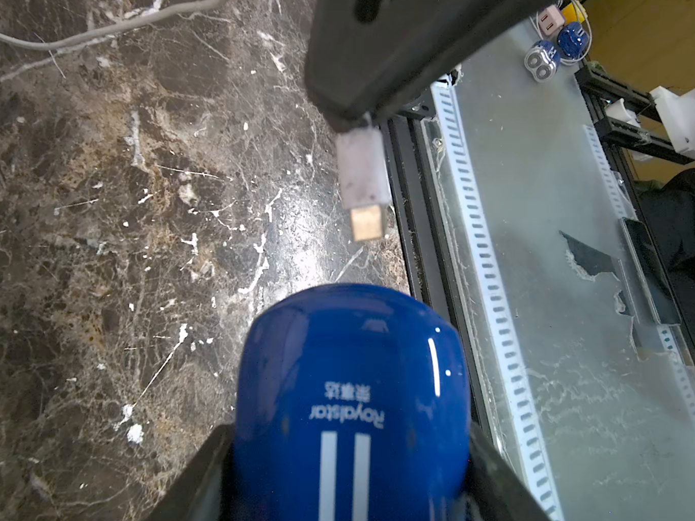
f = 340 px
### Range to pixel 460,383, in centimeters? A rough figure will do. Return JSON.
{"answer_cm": 8}

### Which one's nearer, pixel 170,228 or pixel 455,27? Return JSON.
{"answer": "pixel 455,27"}

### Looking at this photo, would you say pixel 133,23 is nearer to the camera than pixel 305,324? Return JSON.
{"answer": false}

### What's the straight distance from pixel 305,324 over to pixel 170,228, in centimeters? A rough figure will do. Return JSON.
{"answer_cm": 20}

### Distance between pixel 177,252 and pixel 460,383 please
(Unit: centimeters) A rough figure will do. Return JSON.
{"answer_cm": 21}

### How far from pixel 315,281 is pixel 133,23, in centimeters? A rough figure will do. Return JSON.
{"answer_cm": 23}

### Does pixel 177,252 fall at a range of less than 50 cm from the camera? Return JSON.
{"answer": true}

